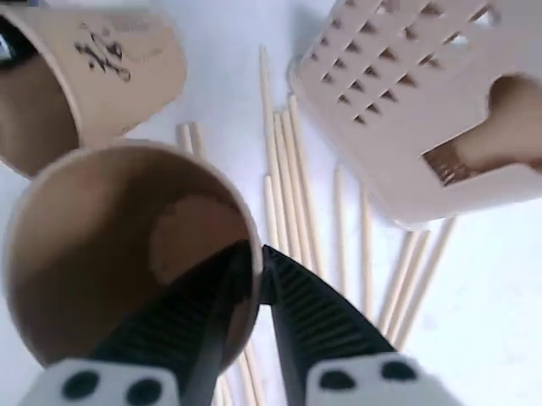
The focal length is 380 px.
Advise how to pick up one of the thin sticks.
Pinch it gently across its narrow width.

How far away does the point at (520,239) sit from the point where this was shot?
~0.295m.

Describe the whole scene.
Two tan cups are on the left, with black gripper fingers at the rim of the nearer one. A pale plastic basket with triangular holes is at the upper right. Thin, light-coloured sticks are scattered on a white surface between and beneath them.

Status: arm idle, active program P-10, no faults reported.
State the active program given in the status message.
P-10

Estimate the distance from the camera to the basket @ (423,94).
~0.173m.

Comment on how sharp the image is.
The image is somewhat soft and blurry, with little fine detail.

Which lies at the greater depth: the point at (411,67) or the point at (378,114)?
The point at (378,114).

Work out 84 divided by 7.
12

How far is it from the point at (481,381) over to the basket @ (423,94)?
~0.213m.

